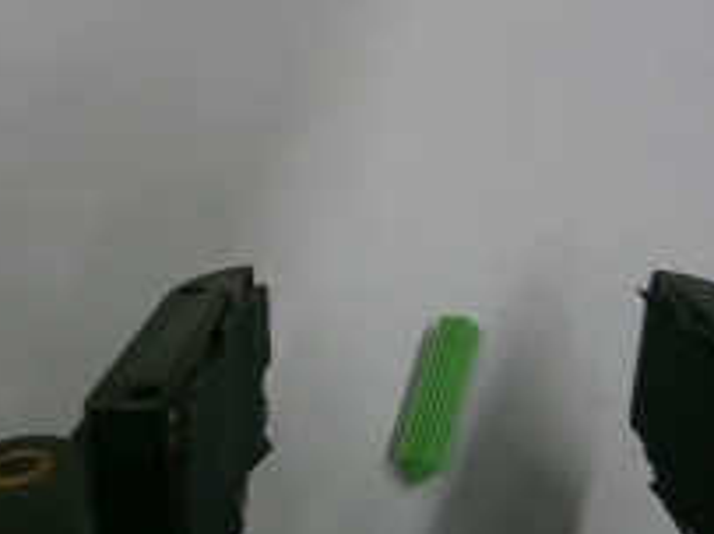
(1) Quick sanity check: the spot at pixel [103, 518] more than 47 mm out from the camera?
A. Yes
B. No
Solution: A.
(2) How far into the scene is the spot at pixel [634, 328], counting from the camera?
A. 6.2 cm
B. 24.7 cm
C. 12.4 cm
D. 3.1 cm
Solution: C.
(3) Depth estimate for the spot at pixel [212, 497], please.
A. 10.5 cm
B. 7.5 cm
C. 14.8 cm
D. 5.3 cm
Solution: B.
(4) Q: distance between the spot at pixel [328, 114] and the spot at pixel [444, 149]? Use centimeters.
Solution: 2.1 cm
